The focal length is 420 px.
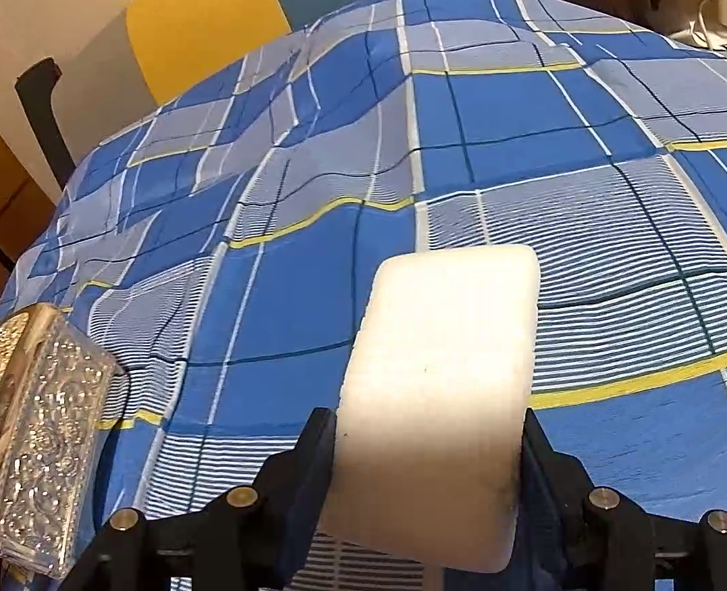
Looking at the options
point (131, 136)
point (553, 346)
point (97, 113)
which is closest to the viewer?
point (553, 346)

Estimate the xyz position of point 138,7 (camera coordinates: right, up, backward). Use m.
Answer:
(-0.580, 0.690, -0.718)

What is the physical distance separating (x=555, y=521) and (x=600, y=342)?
122mm

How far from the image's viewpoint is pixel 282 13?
725 mm

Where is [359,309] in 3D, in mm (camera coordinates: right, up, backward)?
(-2, -8, -234)

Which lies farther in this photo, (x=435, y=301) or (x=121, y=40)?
(x=121, y=40)

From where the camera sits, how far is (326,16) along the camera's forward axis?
67.5 cm

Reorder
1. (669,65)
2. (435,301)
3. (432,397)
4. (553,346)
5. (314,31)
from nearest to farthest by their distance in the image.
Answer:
(432,397) → (435,301) → (553,346) → (669,65) → (314,31)

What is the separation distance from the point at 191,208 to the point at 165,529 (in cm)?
41.4

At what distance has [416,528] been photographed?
0.318 ft

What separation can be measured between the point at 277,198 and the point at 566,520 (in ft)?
1.104

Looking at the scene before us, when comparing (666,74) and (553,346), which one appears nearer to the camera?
(553,346)

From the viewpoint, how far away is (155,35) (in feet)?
2.468

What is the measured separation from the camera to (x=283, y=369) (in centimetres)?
23.1

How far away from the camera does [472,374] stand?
10.6 cm

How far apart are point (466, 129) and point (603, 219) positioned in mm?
134

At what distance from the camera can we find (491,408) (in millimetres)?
100

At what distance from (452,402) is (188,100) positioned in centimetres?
81.4

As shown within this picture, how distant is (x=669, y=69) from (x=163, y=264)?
1.712ft

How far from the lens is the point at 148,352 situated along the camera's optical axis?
0.290 metres

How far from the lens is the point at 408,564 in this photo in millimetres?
137

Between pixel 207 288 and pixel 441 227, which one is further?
pixel 207 288

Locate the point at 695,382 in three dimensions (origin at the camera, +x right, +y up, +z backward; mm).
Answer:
(136, -36, -129)
